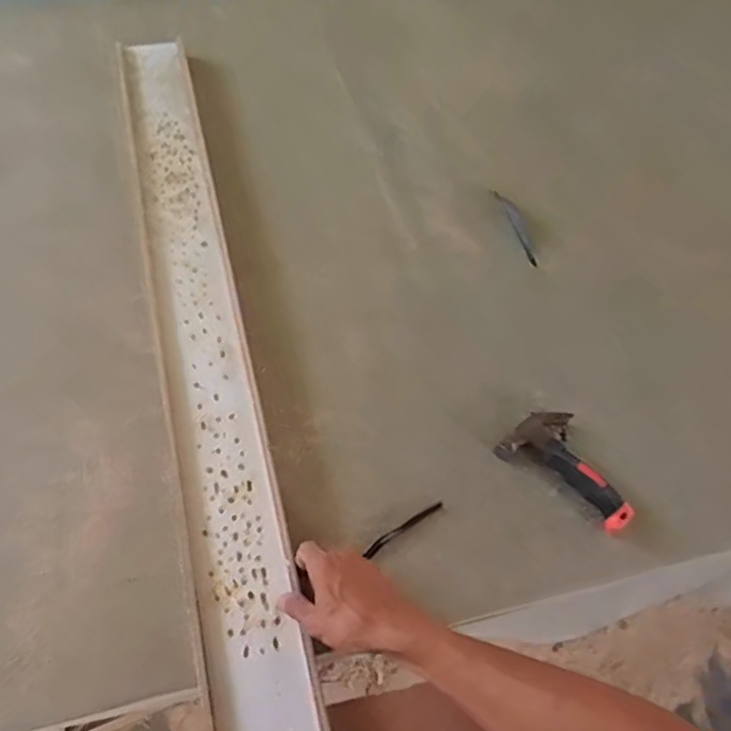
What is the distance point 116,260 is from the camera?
0.782 m

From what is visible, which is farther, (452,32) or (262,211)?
(452,32)

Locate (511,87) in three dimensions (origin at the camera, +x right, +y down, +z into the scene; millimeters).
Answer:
(248, -479, 1126)

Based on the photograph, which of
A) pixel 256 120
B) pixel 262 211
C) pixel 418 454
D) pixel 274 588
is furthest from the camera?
pixel 256 120

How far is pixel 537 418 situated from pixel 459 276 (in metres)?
0.234

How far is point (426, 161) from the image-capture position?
1026mm

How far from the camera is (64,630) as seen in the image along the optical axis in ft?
1.854

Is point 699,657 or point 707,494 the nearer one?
point 707,494

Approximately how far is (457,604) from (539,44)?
0.955 m

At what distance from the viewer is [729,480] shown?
744 mm

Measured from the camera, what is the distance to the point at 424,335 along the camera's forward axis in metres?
0.826

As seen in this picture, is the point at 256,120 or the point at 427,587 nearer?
the point at 427,587

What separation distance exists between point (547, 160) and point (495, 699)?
0.894m

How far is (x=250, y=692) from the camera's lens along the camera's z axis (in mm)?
545

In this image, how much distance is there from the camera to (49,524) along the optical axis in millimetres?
616

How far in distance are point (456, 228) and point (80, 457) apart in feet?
2.015

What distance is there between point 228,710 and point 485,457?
38.8 cm

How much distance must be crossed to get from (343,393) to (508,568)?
27.2cm

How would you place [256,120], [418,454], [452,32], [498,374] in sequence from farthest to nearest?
[452,32] > [256,120] > [498,374] > [418,454]

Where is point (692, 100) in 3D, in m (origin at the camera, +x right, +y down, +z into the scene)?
(0.568, -0.463, 1.180)

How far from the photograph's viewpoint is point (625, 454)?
0.755m

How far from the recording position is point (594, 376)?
790mm

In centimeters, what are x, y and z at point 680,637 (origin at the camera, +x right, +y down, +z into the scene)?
(72.0, 63.1, 145.6)
